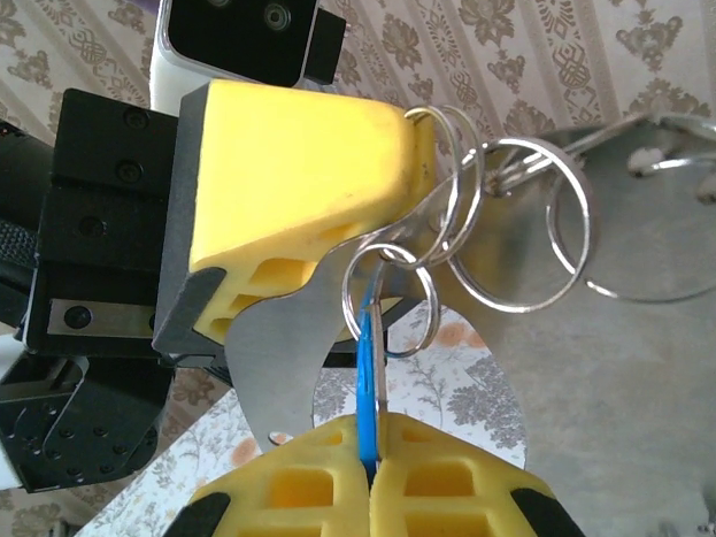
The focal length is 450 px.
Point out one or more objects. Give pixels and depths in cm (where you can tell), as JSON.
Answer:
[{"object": "keyring", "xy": [478, 176]}, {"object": "blue key", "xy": [367, 359], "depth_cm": 7.5}]

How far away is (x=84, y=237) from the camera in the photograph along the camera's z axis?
11.2cm

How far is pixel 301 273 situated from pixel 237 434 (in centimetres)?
60.2

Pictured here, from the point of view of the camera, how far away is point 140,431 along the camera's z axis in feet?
0.67

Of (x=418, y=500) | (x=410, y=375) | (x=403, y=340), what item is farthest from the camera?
(x=403, y=340)

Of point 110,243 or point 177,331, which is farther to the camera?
point 110,243

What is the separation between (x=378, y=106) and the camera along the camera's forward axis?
0.07m

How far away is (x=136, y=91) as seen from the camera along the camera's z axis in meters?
0.62

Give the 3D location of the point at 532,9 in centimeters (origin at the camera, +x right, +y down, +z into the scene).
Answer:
(16.0, -23.7, 40.4)

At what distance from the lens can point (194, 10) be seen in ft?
0.42

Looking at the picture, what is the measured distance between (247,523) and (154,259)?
0.08 meters

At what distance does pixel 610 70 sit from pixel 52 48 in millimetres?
647

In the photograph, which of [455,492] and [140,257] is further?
[140,257]

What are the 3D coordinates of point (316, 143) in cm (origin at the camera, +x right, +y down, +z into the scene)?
(-0.6, -1.9, 6.8)

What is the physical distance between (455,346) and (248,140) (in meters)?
0.49

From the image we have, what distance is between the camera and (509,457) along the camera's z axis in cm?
39.4

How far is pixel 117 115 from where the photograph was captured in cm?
11.4

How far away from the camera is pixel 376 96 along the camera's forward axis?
67.4 centimetres
